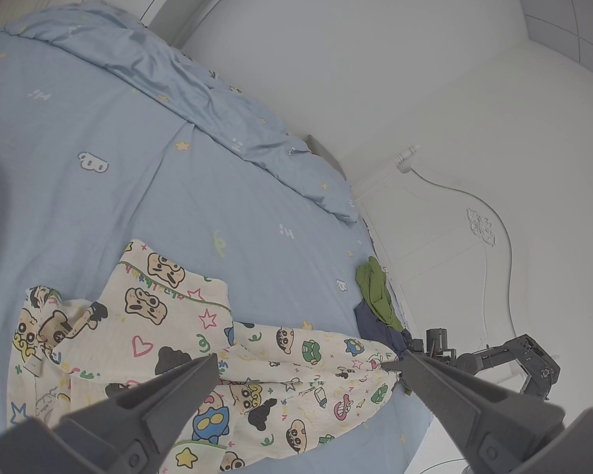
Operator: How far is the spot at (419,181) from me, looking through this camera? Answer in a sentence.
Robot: Seen from the camera, the spot at (419,181) lies at a depth of 109.2 centimetres.
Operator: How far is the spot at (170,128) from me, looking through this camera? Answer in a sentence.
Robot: Seen from the camera, the spot at (170,128) lies at a depth of 38.9 centimetres.
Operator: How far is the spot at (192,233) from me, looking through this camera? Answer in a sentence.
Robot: Seen from the camera, the spot at (192,233) lies at a depth of 30.1 centimetres.
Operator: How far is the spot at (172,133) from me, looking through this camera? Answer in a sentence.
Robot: Seen from the camera, the spot at (172,133) lies at a depth of 38.4 centimetres.
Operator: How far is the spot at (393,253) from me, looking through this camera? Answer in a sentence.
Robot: Seen from the camera, the spot at (393,253) lies at a depth of 105.2 centimetres.
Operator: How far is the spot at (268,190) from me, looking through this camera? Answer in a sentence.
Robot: Seen from the camera, the spot at (268,190) lies at a depth of 55.2 centimetres.
